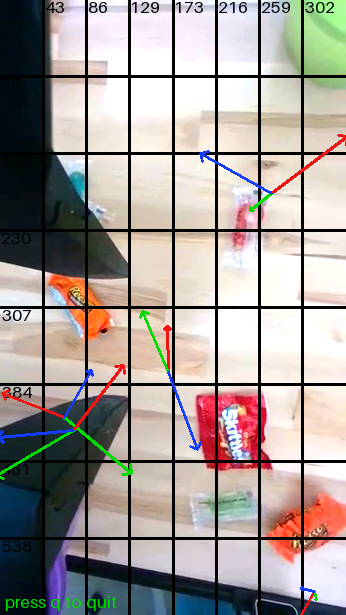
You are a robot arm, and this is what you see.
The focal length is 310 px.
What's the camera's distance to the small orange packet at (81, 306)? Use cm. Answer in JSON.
{"result_cm": 31.5}
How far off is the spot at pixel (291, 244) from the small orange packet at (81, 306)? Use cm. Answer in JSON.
{"result_cm": 21.6}
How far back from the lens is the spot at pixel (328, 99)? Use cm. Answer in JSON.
{"result_cm": 28.4}
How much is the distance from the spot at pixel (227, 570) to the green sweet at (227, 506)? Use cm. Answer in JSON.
{"result_cm": 8.2}
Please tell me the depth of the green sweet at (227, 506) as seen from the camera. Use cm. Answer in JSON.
{"result_cm": 32.1}
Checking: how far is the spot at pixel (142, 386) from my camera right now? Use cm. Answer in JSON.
{"result_cm": 33.0}
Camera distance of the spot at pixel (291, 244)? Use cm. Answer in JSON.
{"result_cm": 30.0}
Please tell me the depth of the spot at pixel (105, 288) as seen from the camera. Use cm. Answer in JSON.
{"result_cm": 32.6}
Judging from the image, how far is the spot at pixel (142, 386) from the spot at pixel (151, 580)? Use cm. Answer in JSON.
{"result_cm": 22.4}
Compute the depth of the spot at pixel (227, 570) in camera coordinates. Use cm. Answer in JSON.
{"result_cm": 33.7}
